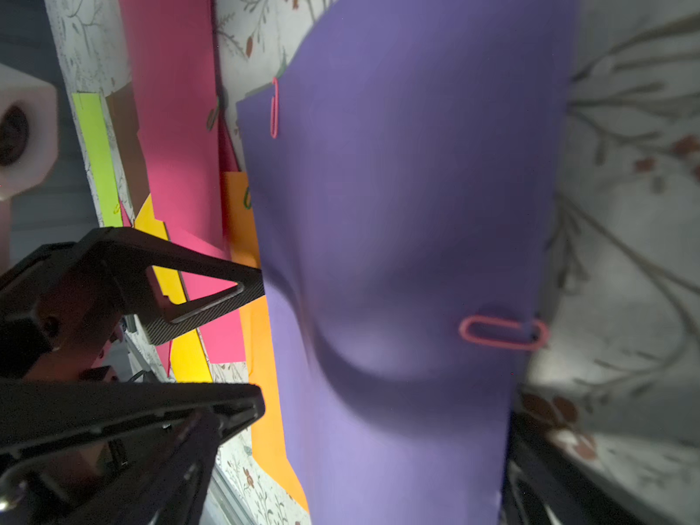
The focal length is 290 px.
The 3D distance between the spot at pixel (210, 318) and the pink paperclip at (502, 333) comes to 15.7 cm.
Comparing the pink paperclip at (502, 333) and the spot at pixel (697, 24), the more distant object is the pink paperclip at (502, 333).
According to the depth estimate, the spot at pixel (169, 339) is 17.5 cm from the camera.
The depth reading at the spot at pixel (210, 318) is 17.6 cm.
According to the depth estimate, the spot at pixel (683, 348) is 6.2 cm from the camera.
